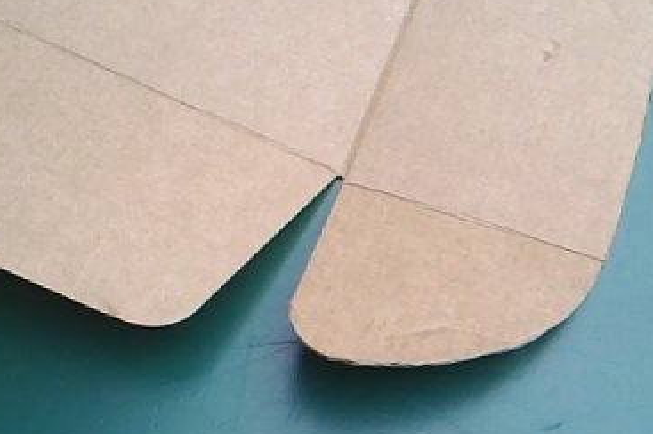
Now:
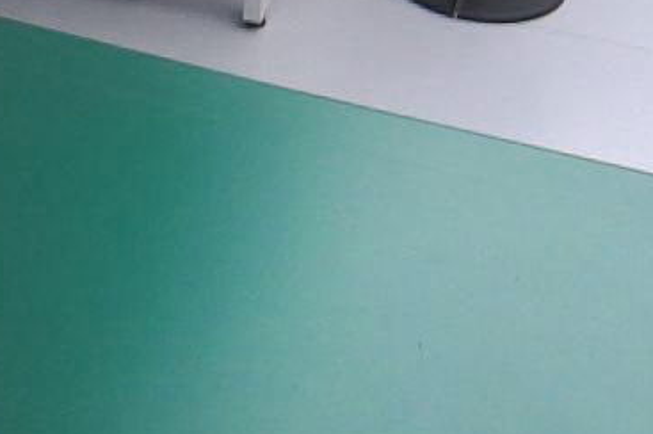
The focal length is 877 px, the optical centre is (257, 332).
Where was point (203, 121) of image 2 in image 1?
out of view
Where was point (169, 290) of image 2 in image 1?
out of view
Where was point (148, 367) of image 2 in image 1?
out of view
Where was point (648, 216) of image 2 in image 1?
out of view
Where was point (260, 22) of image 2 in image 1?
out of view
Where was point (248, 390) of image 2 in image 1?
out of view
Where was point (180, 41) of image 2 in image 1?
out of view
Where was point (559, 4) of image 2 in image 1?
out of view
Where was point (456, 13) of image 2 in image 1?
out of view
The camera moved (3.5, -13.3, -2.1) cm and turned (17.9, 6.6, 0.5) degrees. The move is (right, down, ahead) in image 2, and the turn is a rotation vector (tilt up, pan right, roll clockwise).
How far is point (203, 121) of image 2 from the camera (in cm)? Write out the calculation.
Same point in image 1: out of view, so can't triangulate
Depth: about 65.1 cm
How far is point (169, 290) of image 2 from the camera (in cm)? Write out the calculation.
Same point in image 1: out of view, so can't triangulate
Depth: about 53.4 cm
